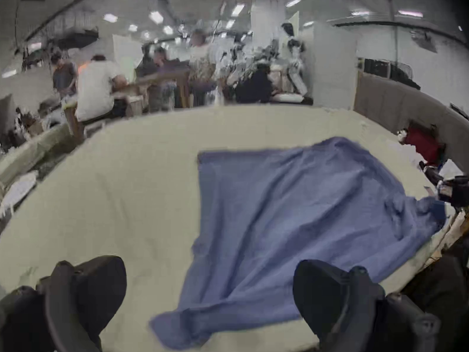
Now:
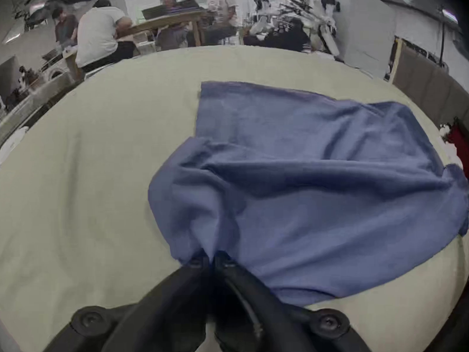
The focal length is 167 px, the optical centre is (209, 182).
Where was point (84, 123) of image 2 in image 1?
[119, 180]
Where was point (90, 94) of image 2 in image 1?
[108, 154]
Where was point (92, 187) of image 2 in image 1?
[149, 221]
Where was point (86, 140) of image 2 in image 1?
[129, 192]
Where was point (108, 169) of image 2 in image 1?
[158, 210]
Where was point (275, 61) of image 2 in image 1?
[250, 121]
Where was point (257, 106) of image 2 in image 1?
[239, 167]
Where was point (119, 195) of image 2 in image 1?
[171, 223]
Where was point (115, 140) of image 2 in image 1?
[154, 193]
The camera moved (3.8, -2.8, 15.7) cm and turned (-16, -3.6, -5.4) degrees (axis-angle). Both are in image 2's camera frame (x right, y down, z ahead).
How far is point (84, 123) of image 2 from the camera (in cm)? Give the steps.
Same point in image 1: (119, 180)
Lens distortion: too large to triangulate
Estimated depth ≈ 27.2 cm
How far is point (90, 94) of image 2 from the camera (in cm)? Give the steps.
Same point in image 1: (108, 154)
Lens distortion: too large to triangulate
Estimated depth ≈ 41.5 cm
